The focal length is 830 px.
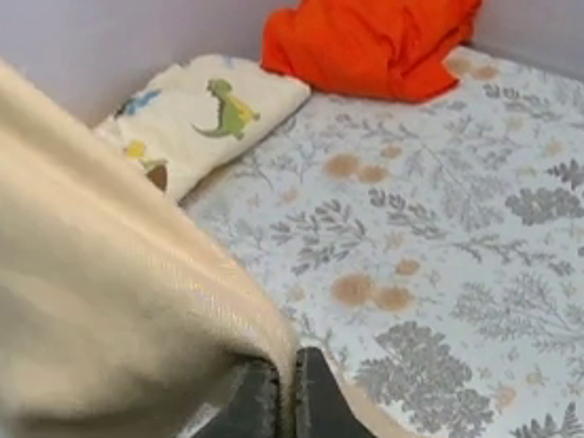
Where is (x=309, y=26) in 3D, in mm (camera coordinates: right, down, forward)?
(22, -231, 1014)

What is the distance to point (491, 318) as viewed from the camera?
0.70 m

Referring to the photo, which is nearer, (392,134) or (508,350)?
(508,350)

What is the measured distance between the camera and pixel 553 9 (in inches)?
36.23

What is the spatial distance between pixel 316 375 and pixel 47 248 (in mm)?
63

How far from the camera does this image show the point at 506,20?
38.61 inches

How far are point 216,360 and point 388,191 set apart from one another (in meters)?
0.72

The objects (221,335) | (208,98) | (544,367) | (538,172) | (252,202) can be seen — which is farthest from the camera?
(208,98)

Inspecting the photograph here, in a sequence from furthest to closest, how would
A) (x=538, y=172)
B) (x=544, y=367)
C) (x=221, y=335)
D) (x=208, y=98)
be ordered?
(x=208, y=98), (x=538, y=172), (x=544, y=367), (x=221, y=335)

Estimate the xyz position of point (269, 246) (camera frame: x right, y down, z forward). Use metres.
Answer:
(-0.022, 0.028, 0.828)

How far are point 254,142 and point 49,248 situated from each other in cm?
78.6

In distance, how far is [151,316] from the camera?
0.476 feet

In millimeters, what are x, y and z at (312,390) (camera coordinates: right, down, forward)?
(3, 24, 117)

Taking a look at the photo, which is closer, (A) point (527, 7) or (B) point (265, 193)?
(B) point (265, 193)

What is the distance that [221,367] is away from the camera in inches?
5.42

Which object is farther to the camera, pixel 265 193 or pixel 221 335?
pixel 265 193

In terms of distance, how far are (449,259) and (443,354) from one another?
0.11 metres

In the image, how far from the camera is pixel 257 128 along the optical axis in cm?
93.6

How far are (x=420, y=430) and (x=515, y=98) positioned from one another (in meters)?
0.43

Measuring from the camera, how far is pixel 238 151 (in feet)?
3.02

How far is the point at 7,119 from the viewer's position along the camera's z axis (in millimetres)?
172

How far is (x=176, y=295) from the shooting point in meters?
0.14

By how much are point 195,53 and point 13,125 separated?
0.93 meters
